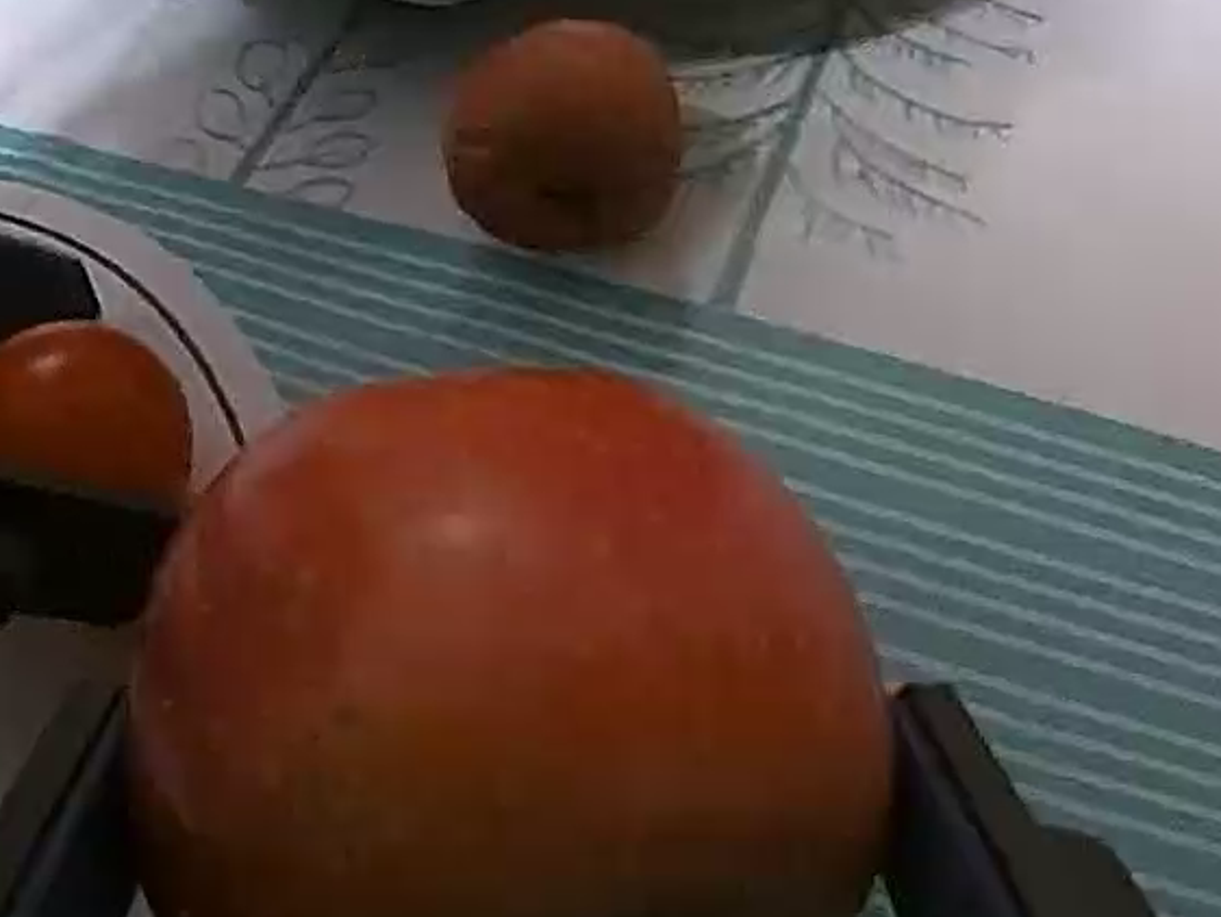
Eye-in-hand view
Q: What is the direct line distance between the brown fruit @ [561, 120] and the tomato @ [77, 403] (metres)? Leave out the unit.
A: 0.069
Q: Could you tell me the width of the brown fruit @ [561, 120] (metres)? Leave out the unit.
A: 0.031
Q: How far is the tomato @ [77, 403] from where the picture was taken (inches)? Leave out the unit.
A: 6.1
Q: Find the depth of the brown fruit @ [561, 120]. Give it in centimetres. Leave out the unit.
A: 16.6
